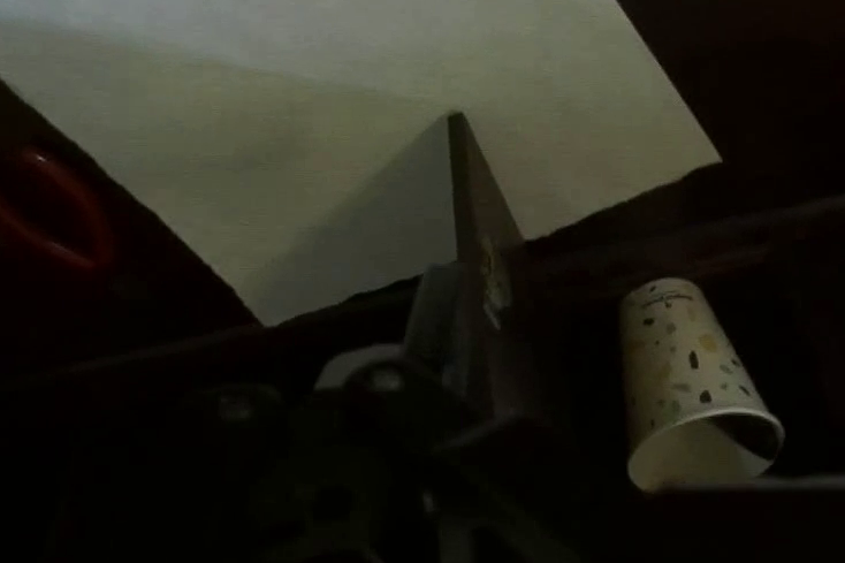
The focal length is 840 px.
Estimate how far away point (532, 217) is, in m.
0.499
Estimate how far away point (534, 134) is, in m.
0.458
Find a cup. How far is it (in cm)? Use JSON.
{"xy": [705, 428], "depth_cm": 47.7}
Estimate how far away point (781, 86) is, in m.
0.459
